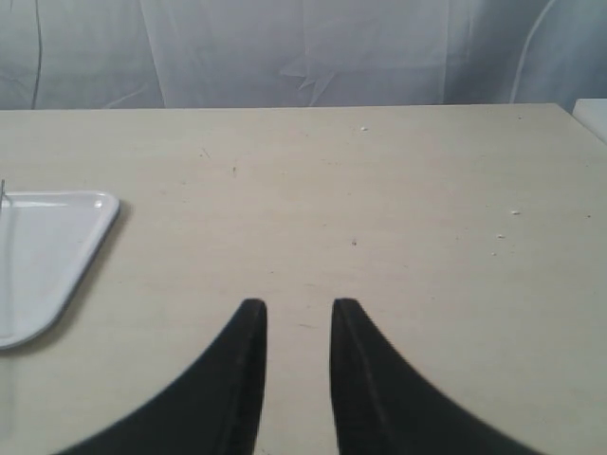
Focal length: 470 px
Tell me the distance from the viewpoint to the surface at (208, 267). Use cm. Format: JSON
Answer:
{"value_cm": 39.1}
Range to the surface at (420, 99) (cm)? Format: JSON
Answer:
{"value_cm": 77.2}
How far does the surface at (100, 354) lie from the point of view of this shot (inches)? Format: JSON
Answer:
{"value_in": 12.6}
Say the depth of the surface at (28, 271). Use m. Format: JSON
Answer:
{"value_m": 0.387}
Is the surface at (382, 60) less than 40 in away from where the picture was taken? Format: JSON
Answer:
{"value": true}
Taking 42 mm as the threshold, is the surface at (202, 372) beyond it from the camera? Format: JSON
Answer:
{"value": true}
